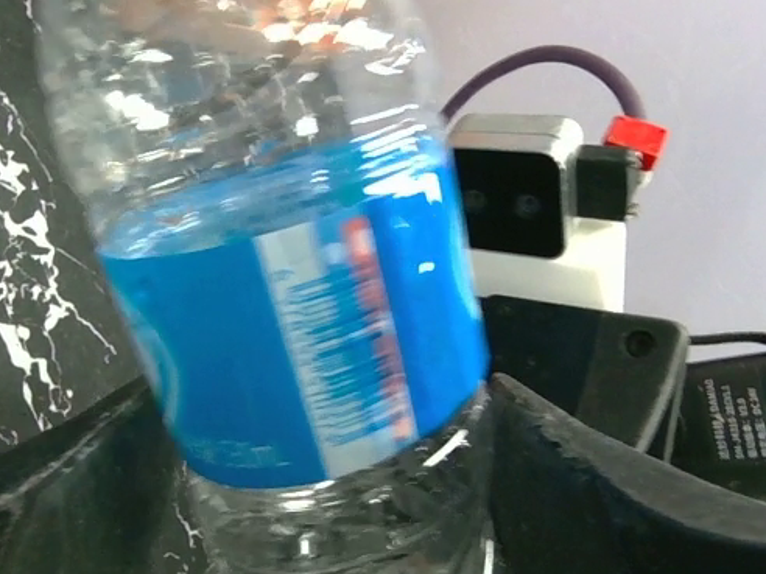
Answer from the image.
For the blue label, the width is 52 millimeters.
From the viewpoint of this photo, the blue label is 91 millimeters away.
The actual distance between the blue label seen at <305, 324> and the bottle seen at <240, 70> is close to 35 millimeters.
